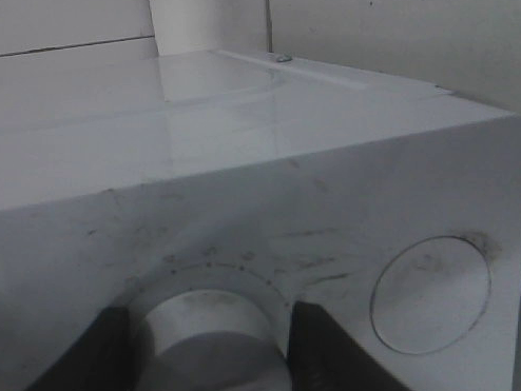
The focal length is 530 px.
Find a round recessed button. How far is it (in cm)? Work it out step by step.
Location: (432, 291)
Edges: (376, 331), (484, 259)
Span in pixels = sqrt((484 - 376)^2 + (331 - 259)^2) = 130 px
Real span: about 3.4 cm
Depth = focal length * real span / span in pixels = 530 * 3.4 / 130 = 13.9 cm
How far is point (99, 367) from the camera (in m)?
0.09
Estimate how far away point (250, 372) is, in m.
0.11
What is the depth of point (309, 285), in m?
0.13
